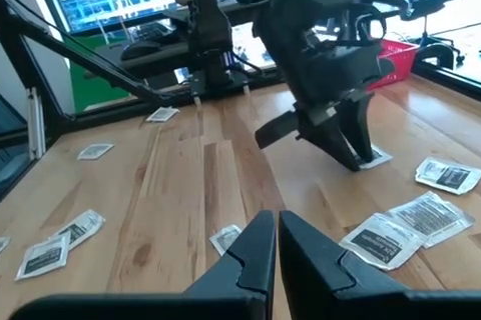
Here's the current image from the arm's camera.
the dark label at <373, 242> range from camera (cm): 27.9
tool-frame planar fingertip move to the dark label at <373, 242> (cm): right 9.6, down 10.3
